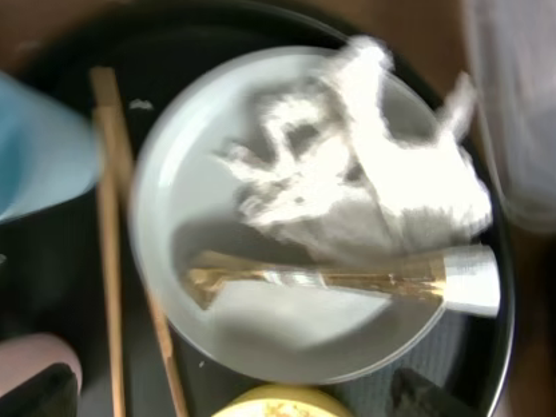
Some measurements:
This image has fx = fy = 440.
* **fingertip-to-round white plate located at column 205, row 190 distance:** 18.8 centimetres.
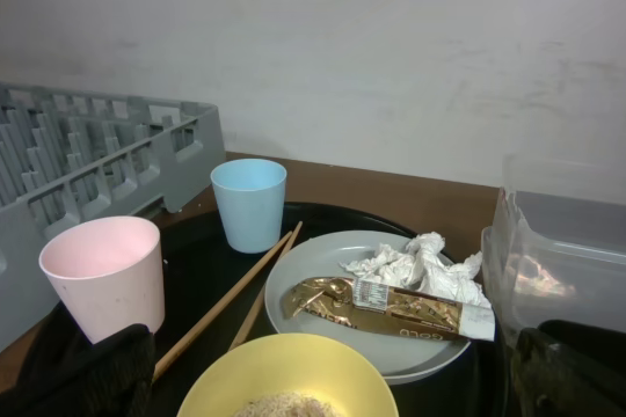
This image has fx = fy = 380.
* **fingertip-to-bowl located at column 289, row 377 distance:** 17.3 centimetres.
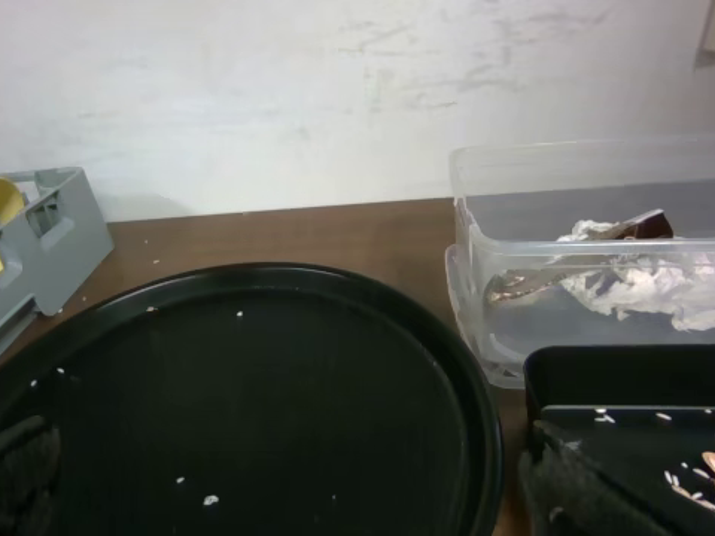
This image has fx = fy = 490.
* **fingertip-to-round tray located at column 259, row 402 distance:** 24.5 centimetres.
